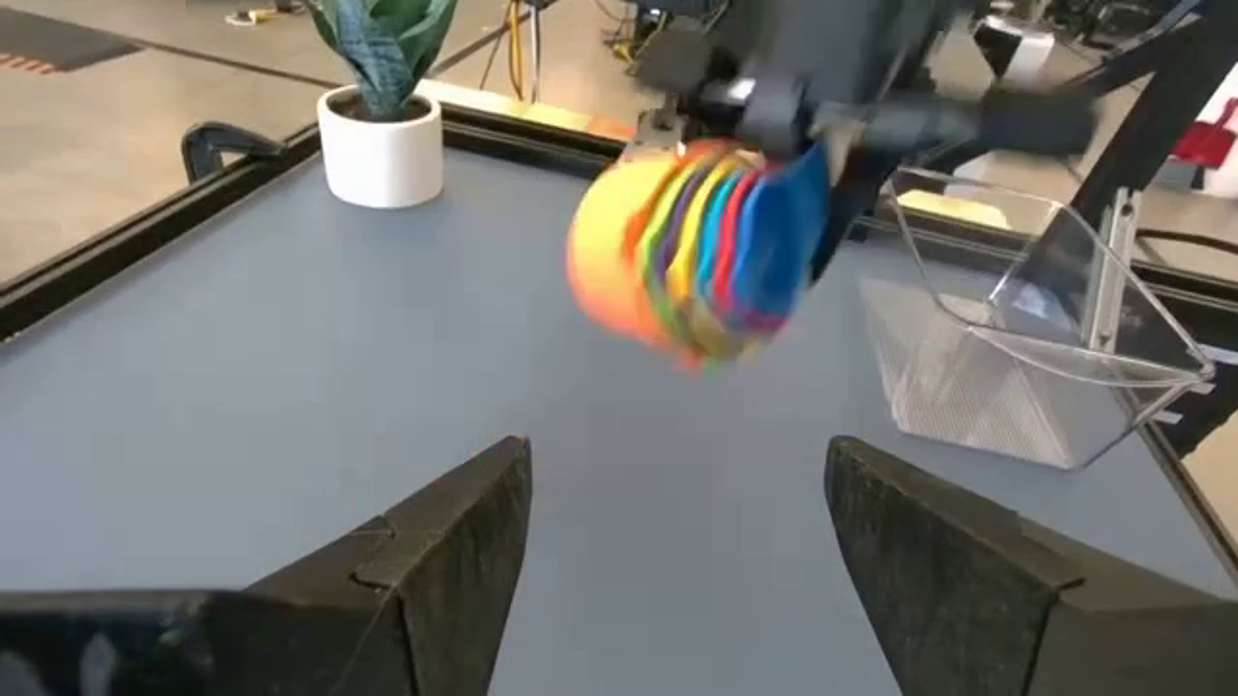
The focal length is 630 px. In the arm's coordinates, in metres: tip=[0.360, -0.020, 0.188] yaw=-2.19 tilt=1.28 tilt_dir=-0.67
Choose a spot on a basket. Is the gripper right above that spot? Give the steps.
Basket: at (1028, 339)
Going straight down, the gripper lands: below the picture
Error right in the picture ≈ 0.221 m
Error up in the picture ≈ 0.196 m
Picture right, in the arm's axes = (cos(yaw), sin(yaw)) = (cos(-2.19), sin(-2.19)) = (-0.580, -0.814)
Picture up, in the arm's axes = (-sin(yaw), cos(yaw)) = (0.814, -0.580)
Move = error right * picture right + error up * picture up = 0.221 * (-0.580, -0.814) + 0.196 * (0.814, -0.580) = (0.031, -0.294) m
Goal = tip + move = (0.360, -0.020) + (0.031, -0.294) = (0.391, -0.314) m
Length of the move = sqrt(0.031^2 + (-0.294)^2) = 0.296 m
Lined up (within 0.02 m)? 0.296 >= 0.02, so no
